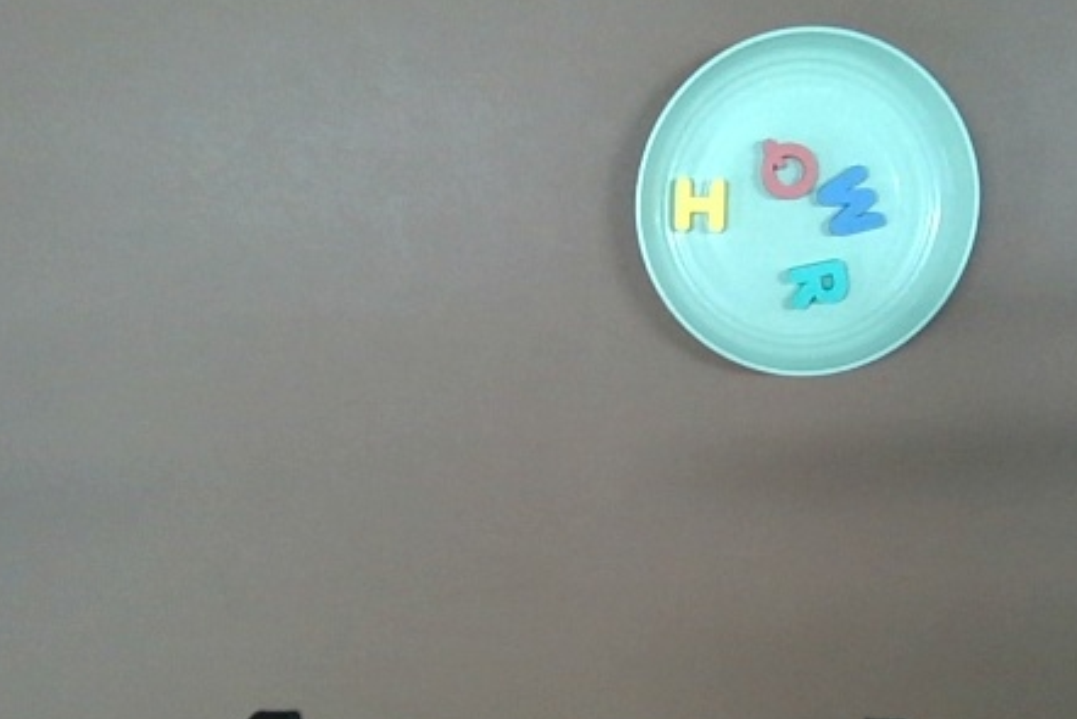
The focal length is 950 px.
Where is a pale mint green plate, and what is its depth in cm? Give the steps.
Position in the image: (827, 88)
Edges: (807, 28), (807, 374)
Apparent size = 374 - 28 = 346 px
Real size ≈ 19.9 cm
Distance from the camera = focal length * real size / apparent size = 950 * 19.9 / 346 = 54.6 cm
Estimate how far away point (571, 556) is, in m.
0.620
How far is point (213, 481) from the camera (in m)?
0.616
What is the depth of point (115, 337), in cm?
59.9
